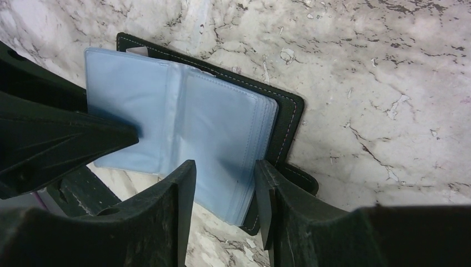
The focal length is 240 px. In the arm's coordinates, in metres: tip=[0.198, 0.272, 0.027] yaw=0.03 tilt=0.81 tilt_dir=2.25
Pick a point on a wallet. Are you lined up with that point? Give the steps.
Wallet: at (290, 102)
Where the gripper would land if it went straight down: (233, 160)
Error right in the image ≈ 0.034 m
Error up in the image ≈ 0.039 m
Image right, in the arm's axes = (cos(yaw), sin(yaw)) = (cos(0.03), sin(0.03)) = (1.000, 0.030)
Image up, in the arm's axes = (-sin(yaw), cos(yaw)) = (-0.030, 1.000)
Move = error right × image right + error up × image up = 0.034 × (1.000, 0.030) + 0.039 × (-0.030, 1.000) = (0.033, 0.040) m
Goal = tip + move = (0.198, 0.272) + (0.033, 0.040) = (0.231, 0.312) m
Length of the move = √(0.033² + 0.040²) = 0.052 m
Lined up (within 0.02 m)? 0.052 ≥ 0.02, so no
